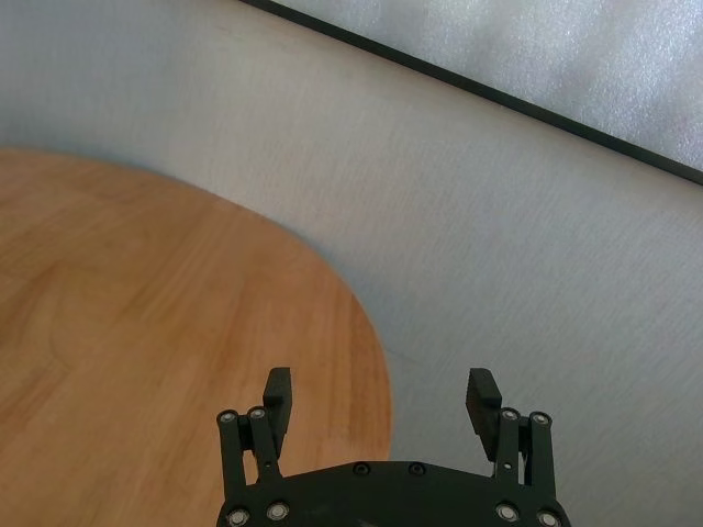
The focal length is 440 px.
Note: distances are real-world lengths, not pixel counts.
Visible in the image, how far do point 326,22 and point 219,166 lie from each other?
233 mm

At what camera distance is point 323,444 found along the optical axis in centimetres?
30.5

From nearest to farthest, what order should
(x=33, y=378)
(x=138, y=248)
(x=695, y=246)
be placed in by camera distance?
(x=33, y=378)
(x=138, y=248)
(x=695, y=246)

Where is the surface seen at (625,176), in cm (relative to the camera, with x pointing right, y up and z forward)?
(29.3, 9.6, 46.0)

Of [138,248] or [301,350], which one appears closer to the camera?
[301,350]

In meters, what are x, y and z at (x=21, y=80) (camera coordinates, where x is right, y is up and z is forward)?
(-0.466, 0.262, 0.606)

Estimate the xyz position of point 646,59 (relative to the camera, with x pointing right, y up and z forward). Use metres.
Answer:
(0.276, 0.193, 0.401)

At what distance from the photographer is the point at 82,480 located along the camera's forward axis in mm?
233

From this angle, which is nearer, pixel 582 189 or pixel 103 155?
pixel 582 189

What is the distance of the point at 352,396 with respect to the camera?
0.354 meters

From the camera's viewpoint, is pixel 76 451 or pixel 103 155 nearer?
pixel 76 451

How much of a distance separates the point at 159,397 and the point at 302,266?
0.802ft

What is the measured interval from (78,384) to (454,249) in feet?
1.360

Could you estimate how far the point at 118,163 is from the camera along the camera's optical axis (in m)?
0.619

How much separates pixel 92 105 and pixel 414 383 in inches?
23.63

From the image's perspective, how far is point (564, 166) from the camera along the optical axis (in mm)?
472

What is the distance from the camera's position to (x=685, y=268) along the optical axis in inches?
18.89

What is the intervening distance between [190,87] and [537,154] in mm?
428

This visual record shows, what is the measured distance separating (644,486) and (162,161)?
0.817 m

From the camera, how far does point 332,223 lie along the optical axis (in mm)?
571

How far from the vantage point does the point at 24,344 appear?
0.294m

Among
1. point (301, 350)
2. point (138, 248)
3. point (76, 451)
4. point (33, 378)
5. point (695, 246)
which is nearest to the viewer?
point (76, 451)

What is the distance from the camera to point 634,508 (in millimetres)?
624
